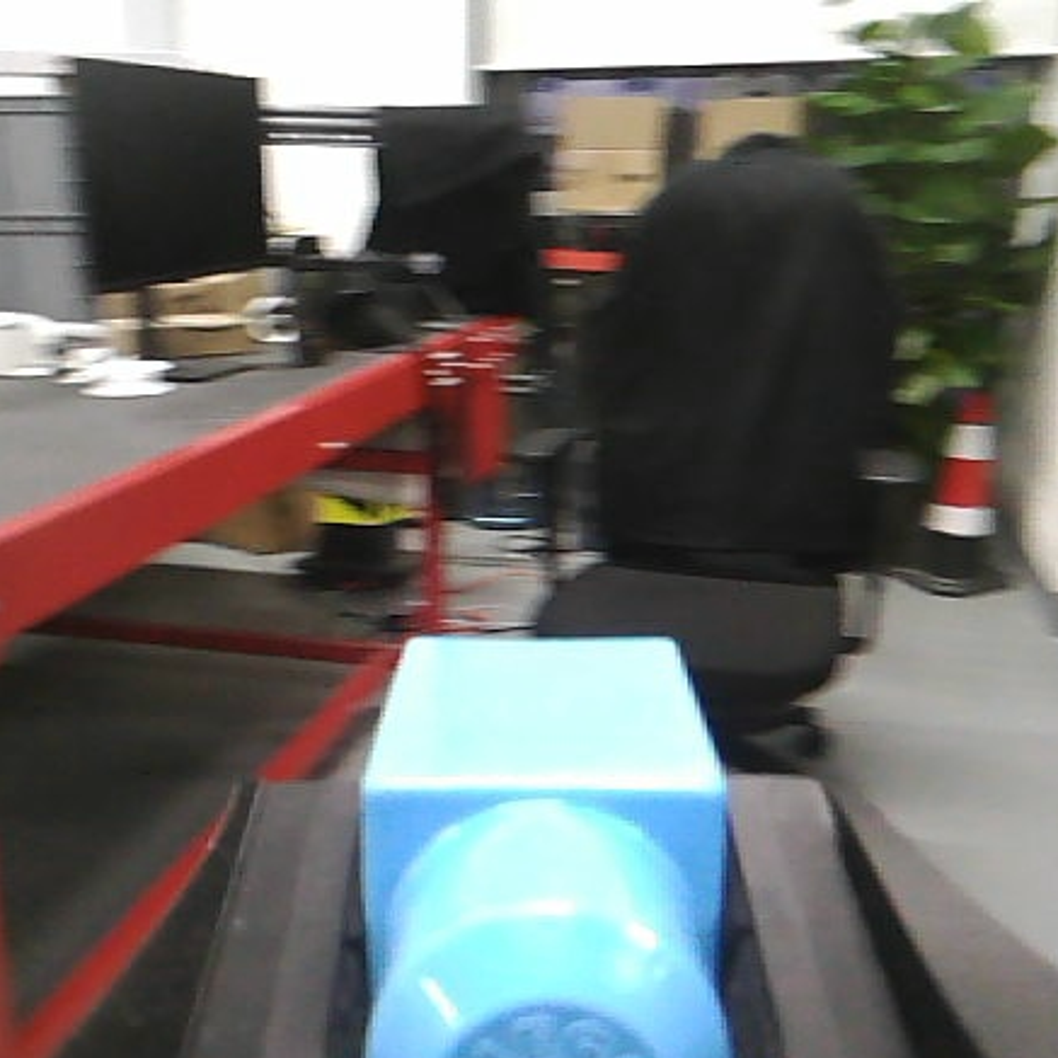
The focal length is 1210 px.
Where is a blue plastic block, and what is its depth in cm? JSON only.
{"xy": [543, 773], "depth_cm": 9.5}
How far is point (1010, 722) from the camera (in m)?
2.418
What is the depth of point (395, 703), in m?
0.107
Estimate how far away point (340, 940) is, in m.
0.091
